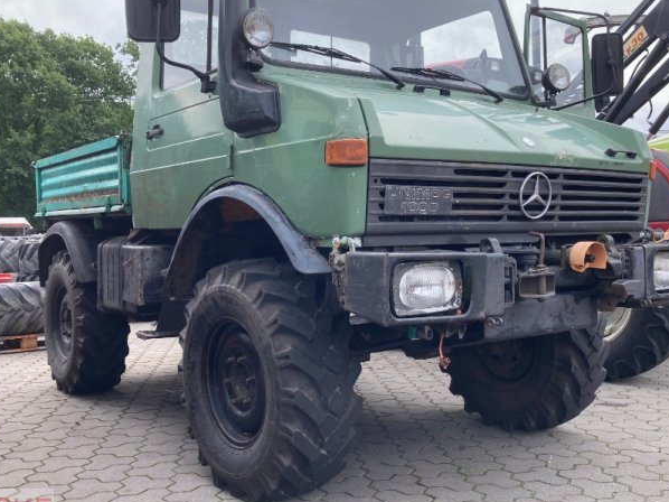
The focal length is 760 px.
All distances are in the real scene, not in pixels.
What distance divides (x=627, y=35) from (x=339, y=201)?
26.2ft

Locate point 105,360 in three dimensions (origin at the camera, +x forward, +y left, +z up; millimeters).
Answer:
(5615, 1669, -796)

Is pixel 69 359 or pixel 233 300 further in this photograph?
pixel 69 359

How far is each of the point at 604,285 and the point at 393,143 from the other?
50.8 inches

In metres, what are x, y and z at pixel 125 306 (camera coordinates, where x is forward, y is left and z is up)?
(4.58, 1.24, -0.33)

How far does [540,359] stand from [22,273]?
9354mm

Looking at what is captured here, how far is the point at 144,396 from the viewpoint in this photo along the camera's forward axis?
5816 mm

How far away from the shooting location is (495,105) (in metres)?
4.04

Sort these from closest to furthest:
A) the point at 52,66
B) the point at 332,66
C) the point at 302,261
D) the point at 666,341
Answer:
the point at 302,261 < the point at 332,66 < the point at 666,341 < the point at 52,66

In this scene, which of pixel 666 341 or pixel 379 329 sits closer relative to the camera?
pixel 379 329

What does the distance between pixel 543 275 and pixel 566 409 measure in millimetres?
1329

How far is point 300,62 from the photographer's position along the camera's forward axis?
12.0ft

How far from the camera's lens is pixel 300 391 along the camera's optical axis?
10.2 feet

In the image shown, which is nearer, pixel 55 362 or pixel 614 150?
pixel 614 150

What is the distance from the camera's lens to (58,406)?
5.50 meters

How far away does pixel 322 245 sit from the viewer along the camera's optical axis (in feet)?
10.4

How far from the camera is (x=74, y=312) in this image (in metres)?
5.44

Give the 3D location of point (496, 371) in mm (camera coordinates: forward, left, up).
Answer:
(4608, -988, -735)

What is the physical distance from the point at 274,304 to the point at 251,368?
0.47 metres

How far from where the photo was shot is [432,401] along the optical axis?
5.42m

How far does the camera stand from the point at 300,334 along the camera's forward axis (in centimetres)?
318

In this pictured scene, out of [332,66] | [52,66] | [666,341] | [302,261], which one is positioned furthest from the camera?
[52,66]

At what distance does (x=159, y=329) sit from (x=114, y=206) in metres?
0.94
